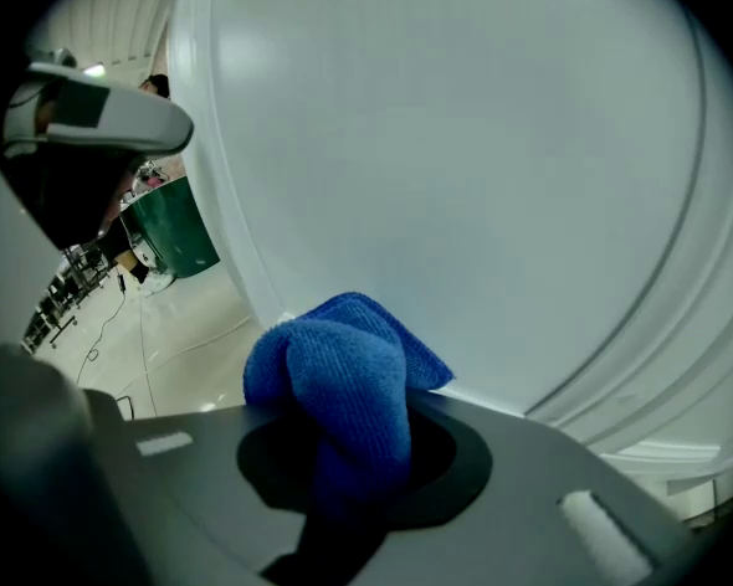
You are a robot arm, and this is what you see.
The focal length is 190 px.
**Question:** Tell me whether the surface at (307, 330) is closer to the camera than the surface at (210, 293). (yes/no)
**Answer:** yes

**Question:** If I'm looking through this camera, how far away is the surface at (210, 338)? Tell me briefly.
**Answer:** 48.9 cm.

**Question:** How far into the scene is the surface at (254, 374), counting from the camera? Tell me briefly.
**Answer:** 8.1 cm from the camera.

**Question:** I'd like to know the distance between the surface at (254, 374) and the surface at (210, 338). Tell me briefly.
**Answer:** Close to 61.0 cm.

**Question:** Calculate the distance from the surface at (216, 282) to the surface at (210, 293). Tell me briefly.
**Answer:** Straight line: 9.8 cm.

**Question:** How far into the scene is the surface at (230, 353), counting from the camera? Answer in a sentence.
**Answer:** Its depth is about 46.0 cm.

